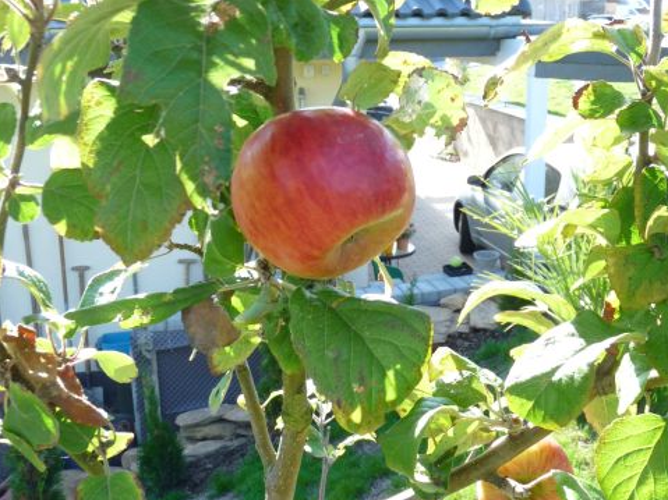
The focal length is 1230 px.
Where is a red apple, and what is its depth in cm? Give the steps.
Location: (322, 191)
Edge pixels: (233, 202), (412, 178)
Span in pixels = √((412 - 233)² + (202 - 178)²) = 181 px
True span ≈ 8.0 cm
Distance = focal length · true span / span in pixels = 1230 · 8.0 / 181 = 54.4 cm
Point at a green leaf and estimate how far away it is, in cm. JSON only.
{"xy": [184, 88], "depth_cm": 50.6}
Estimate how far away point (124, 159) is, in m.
0.53
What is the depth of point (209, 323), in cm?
60.5
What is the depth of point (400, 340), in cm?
55.0
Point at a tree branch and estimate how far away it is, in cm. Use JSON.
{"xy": [407, 499], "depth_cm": 61.8}
